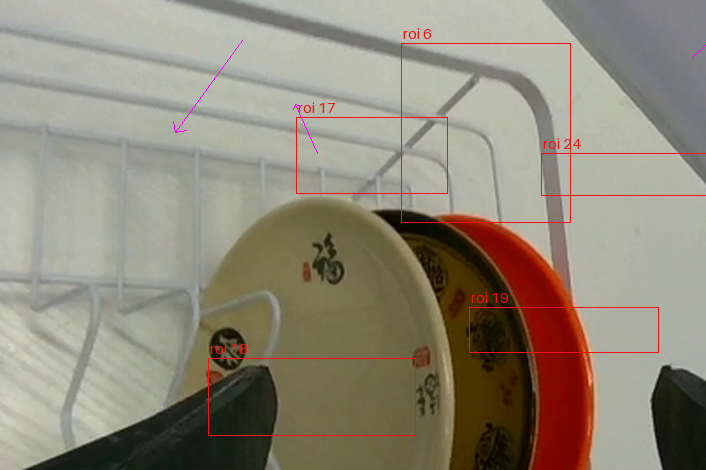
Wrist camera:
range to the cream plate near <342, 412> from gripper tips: 10.6 cm
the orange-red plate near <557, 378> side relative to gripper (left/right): right
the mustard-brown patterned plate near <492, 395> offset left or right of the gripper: right 1.1 cm
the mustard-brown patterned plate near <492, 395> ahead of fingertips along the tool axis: 5.0 cm
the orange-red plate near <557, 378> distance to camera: 23.9 cm
